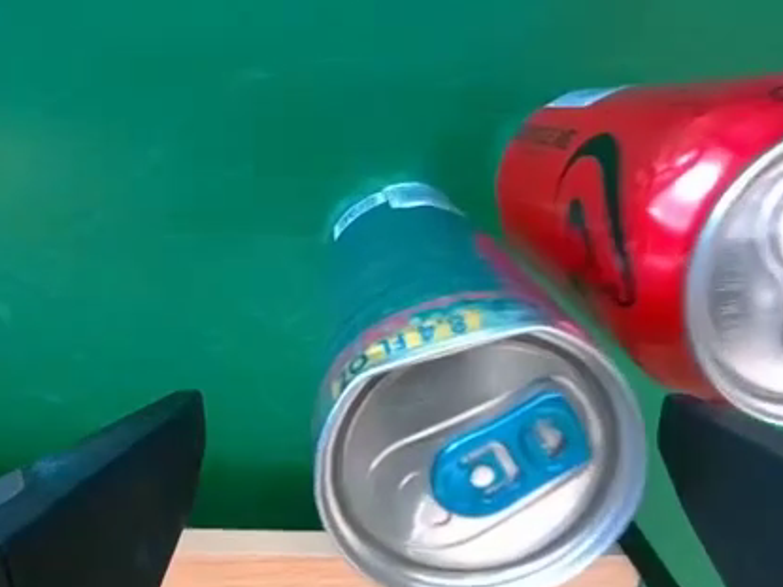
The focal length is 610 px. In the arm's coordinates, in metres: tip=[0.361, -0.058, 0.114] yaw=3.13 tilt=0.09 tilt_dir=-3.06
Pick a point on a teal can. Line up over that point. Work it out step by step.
Teal can: at (478, 467)
Where the gripper would land: (435, 417)
Gap right in the image ≈ 0.006 m
Gap up in the image ≈ -0.004 m
Image right, in the arm's axes = (cos(yaw), sin(yaw)) = (cos(3.13), sin(3.13)) = (-1.000, 0.012)
Image up, in the arm's axes = (-sin(yaw), cos(yaw)) = (-0.012, -1.000)
Move = gap right * image right + gap up * image up = 0.006 * (-1.000, 0.012) + (-0.004) * (-0.012, -1.000) = (-0.006, 0.004) m
Target = tip + move = (0.361, -0.058) + (-0.006, 0.004) = (0.355, -0.054) m
Distance to move = sqrt((-0.006)^2 + 0.004^2) = 0.007 m
Lined up to begin with (within 0.02 m)? 0.007 < 0.02, so yes
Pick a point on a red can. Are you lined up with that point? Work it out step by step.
Red can: at (714, 250)
Where the gripper would land: (435, 417)
Gap right in the image ≈ 0.046 m
Gap up in the image ≈ 0.031 m
Image right, in the arm's axes = (cos(yaw), sin(yaw)) = (cos(3.13), sin(3.13)) = (-1.000, 0.012)
Image up, in the arm's axes = (-sin(yaw), cos(yaw)) = (-0.012, -1.000)
Move = gap right * image right + gap up * image up = 0.046 * (-1.000, 0.012) + 0.031 * (-0.012, -1.000) = (-0.046, -0.030) m
Target = tip + move = (0.361, -0.058) + (-0.046, -0.030) = (0.315, -0.088) m
Distance to move = sqrt((-0.046)^2 + (-0.030)^2) = 0.055 m
Lined up (within 0.02 m)? 0.055 >= 0.02, so no
